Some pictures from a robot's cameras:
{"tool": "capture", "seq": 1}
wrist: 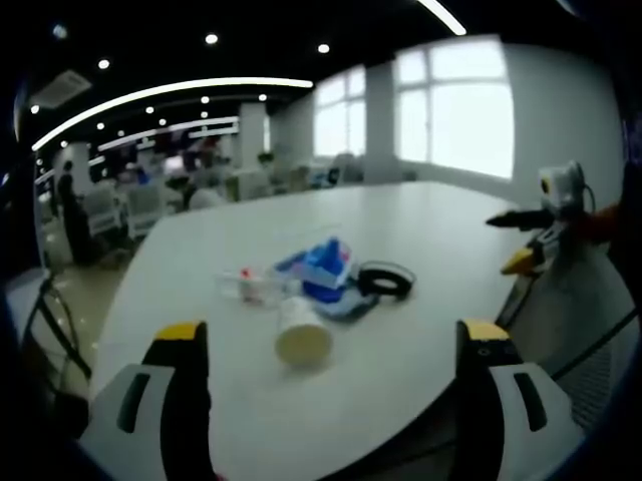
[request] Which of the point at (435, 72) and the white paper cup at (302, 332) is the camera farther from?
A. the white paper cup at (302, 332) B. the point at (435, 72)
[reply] B. the point at (435, 72)
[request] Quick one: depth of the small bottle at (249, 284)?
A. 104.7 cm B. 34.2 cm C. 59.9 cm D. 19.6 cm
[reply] B. 34.2 cm
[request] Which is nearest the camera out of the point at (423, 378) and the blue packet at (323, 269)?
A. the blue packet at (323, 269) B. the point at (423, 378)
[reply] B. the point at (423, 378)
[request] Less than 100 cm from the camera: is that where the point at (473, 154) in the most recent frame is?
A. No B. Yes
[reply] A. No
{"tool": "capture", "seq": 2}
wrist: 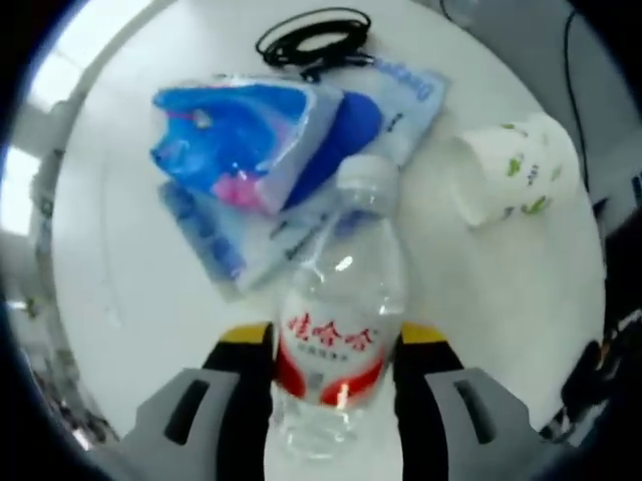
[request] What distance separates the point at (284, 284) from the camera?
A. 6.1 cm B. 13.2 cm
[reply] B. 13.2 cm
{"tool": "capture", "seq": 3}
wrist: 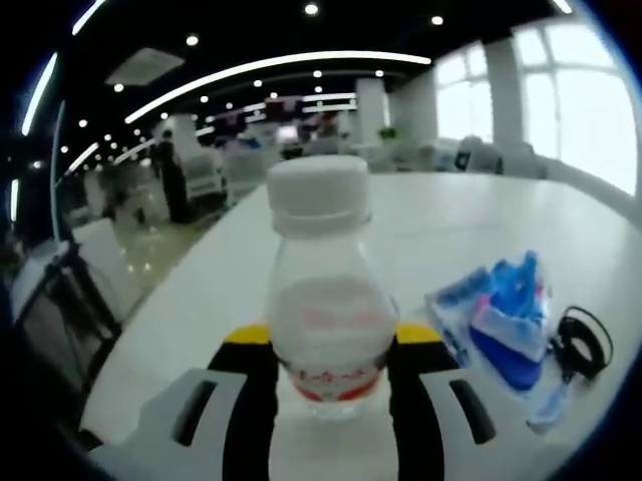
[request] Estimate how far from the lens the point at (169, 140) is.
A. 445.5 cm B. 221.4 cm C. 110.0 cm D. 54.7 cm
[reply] B. 221.4 cm
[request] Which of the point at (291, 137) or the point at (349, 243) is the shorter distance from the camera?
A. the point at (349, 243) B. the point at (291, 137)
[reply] A. the point at (349, 243)
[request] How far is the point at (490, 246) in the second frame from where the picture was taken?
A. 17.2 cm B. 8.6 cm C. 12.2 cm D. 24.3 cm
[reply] C. 12.2 cm
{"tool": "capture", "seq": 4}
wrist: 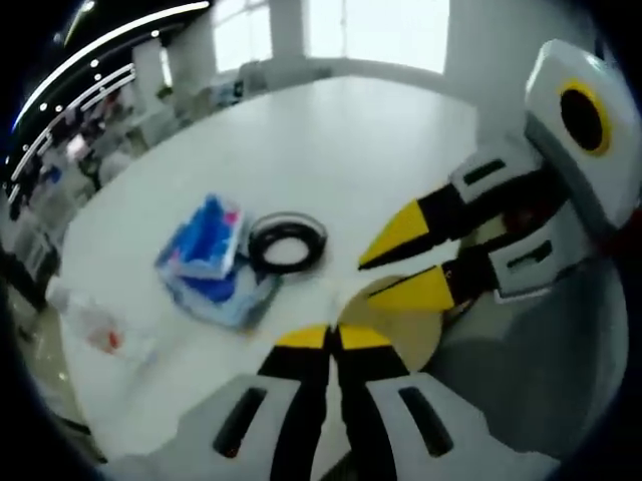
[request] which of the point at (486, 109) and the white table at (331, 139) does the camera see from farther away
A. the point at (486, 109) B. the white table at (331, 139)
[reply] A. the point at (486, 109)
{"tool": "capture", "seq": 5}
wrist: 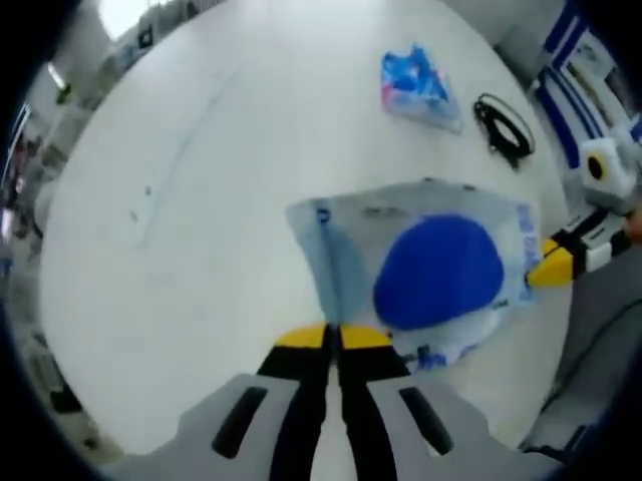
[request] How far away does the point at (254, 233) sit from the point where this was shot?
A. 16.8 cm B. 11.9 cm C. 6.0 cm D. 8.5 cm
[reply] A. 16.8 cm
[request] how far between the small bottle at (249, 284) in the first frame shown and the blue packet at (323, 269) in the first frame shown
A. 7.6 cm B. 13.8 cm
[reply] B. 13.8 cm
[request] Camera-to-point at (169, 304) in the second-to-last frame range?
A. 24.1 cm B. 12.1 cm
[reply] A. 24.1 cm
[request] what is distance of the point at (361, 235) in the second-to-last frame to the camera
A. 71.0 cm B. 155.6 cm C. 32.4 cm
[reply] C. 32.4 cm
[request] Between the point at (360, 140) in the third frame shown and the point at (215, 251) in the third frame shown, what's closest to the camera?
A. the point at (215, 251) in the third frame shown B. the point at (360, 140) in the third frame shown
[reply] A. the point at (215, 251) in the third frame shown
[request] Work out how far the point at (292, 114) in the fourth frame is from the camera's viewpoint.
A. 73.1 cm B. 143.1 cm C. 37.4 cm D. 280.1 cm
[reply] A. 73.1 cm
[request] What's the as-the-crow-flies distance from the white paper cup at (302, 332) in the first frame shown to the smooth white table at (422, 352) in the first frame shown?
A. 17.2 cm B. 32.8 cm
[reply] A. 17.2 cm
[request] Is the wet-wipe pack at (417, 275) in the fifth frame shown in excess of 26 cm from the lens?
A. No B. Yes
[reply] A. No
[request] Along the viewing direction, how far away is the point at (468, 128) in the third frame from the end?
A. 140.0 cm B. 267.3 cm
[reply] B. 267.3 cm
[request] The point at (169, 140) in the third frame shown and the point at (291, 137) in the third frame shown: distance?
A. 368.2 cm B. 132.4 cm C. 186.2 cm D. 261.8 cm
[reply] C. 186.2 cm
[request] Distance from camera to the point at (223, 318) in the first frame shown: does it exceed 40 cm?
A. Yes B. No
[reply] B. No
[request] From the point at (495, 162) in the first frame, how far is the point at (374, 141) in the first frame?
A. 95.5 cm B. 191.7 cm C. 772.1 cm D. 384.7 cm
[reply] B. 191.7 cm
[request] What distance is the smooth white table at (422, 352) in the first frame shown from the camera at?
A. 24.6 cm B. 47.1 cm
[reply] A. 24.6 cm
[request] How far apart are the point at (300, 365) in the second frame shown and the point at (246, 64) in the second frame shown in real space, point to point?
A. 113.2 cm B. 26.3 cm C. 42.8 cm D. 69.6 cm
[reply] B. 26.3 cm
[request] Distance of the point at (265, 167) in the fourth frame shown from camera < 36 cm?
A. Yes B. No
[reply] B. No
